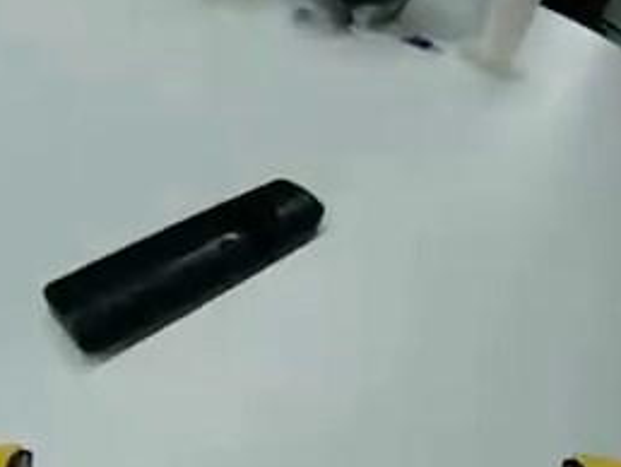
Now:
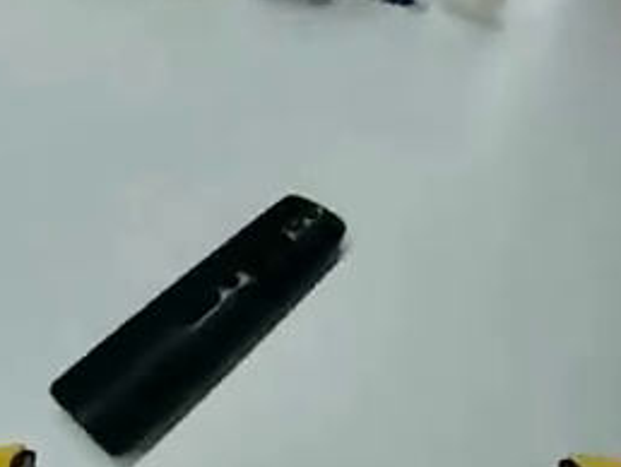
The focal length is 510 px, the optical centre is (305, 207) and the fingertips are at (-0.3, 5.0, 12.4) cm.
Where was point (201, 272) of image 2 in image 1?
[193, 224]
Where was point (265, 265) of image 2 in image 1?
[249, 228]
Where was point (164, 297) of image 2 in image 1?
[161, 235]
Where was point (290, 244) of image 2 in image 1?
[275, 218]
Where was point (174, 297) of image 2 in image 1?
[168, 238]
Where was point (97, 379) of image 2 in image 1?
[88, 288]
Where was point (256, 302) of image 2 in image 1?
[235, 255]
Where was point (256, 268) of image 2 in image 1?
[241, 231]
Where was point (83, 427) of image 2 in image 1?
[67, 323]
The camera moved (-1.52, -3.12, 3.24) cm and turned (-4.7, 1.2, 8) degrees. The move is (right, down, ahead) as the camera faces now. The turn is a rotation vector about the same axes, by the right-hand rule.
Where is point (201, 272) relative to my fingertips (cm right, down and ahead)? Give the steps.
Match in image 1: (193, 224)
Lens distortion: small
With the camera's turn undone = (193, 224) rotated by (4.7, -1.2, -8) degrees = (182, 199)
Parallax in y = 199 - 272 = -73 px
Pixels from centre = 199 - 207 = -8 px
Depth = (focal length * move down - pixels from centre * move ahead) / parallax = (510 * (-3.12) - (-8) * 3.24) / (-73) = (-1591.2 - (-25.92)) / (-73) = -1565.28 / (-73) = 21.4 cm
Right of the camera ≈ -4.5 cm
Down from the camera ≈ 2.8 cm
Offset = (right, down, depth) - fingertips = (-4.5, 2.8, 21.4) - (-0.3, 5.0, 12.4) = (-4.2, -2.2, 9.0) cm
Would closing now pinch that exact spot? no
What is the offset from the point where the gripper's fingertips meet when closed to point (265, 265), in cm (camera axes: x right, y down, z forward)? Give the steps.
Match in image 1: (249, 228)
Lens distortion: small
With the camera's turn undone = (249, 228) rotated by (4.7, -1.2, -8) degrees = (239, 195)
Parallax in y = 195 - 265 = -70 px
Pixels from centre = 195 - 207 = -12 px
Depth = (focal length * move down - pixels from centre * move ahead) / parallax = (510 * (-3.12) - (-12) * 3.24) / (-70) = (-1591.2 - (-38.88)) / (-70) = -1552.32 / (-70) = 22.2 cm
Right of the camera = (x - centre x) * depth / focal length = (265 - 305) * 22.2 / 510 = -1.7 cm
Down from the camera = (y - centre y) * depth / focal length = (265 - 207) * 22.2 / 510 = 2.5 cm
Offset = (right, down, depth) - fingertips = (-1.7, 2.5, 22.2) - (-0.3, 5.0, 12.4) = (-1.4, -2.5, 9.8) cm
Would closing now pinch that exact spot? no
